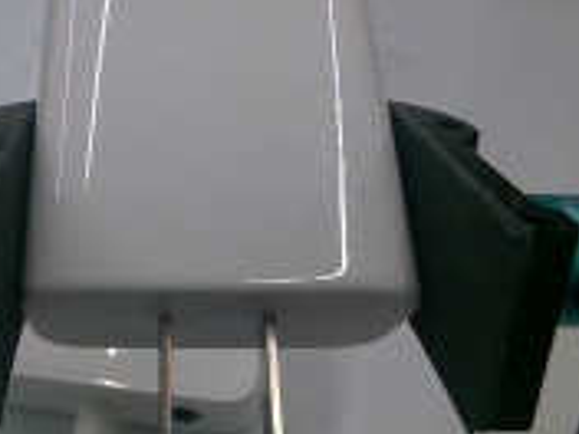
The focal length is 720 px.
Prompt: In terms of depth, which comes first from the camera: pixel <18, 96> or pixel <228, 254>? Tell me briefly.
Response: It's pixel <228, 254>.

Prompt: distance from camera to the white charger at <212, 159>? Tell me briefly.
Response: About 84 mm from the camera.

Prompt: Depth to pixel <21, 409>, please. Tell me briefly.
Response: 207 mm from the camera.

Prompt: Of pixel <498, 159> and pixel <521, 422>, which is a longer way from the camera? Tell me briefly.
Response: That would be pixel <498, 159>.

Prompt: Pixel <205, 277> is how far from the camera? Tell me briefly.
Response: The camera is 78 mm from pixel <205, 277>.

